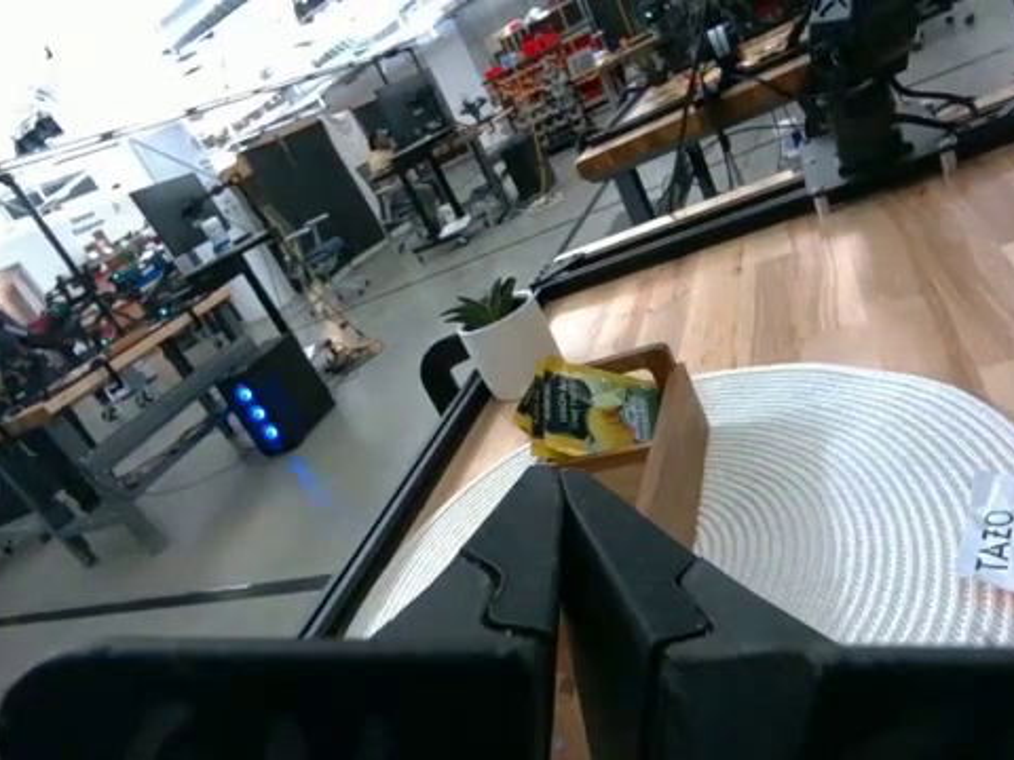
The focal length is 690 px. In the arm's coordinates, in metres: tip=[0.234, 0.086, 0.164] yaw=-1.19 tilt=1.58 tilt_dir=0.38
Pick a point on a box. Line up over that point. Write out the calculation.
Box: at (672, 431)
Where the gripper would land: below the picture
Gap right in the picture ≈ 0.029 m
Gap up in the picture ≈ 0.259 m
Picture right, in the arm's axes = (cos(yaw), sin(yaw)) = (cos(-1.19), sin(-1.19)) = (0.372, -0.928)
Picture up, in the arm's axes = (-sin(yaw), cos(yaw)) = (0.928, 0.372)
Move = gap right × picture right + gap up × picture up = 0.029 × (0.372, -0.928) + 0.259 × (0.928, 0.372) = (0.251, 0.069) m
Target = tip + move = (0.234, 0.086) + (0.251, 0.069) = (0.485, 0.155) m
Length of the move = √(0.251² + 0.069²) = 0.260 m
Lined up before the move (within 0.02 m)? 0.260 ≥ 0.02, so no
